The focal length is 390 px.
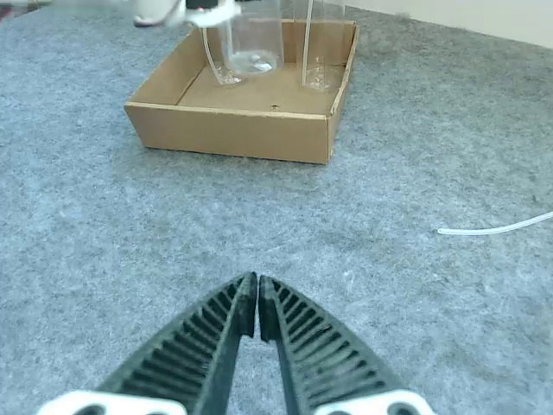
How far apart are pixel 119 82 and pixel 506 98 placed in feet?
1.157

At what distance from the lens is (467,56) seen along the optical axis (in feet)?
1.200

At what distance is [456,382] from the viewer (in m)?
0.180

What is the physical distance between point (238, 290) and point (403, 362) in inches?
4.26

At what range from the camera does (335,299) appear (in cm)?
21.2

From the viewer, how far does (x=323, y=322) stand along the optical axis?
103mm

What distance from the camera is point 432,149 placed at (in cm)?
28.6

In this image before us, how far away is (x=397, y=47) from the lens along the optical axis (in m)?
0.388

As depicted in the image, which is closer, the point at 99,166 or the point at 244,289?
the point at 244,289

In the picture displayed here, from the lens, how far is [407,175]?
270 millimetres

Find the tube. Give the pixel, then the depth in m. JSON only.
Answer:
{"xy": [498, 229], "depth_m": 0.234}

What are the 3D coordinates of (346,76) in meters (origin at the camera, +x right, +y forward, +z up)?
(0.045, 0.290, 0.098)

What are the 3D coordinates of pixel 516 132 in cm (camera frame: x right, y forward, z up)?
(17.1, 29.0, 5.6)

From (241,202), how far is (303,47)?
0.159m

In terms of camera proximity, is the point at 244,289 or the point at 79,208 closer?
the point at 244,289

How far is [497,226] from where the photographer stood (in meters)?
0.236

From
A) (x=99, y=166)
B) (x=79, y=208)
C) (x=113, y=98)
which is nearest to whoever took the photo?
(x=79, y=208)

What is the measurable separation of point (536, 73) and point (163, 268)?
0.346 metres
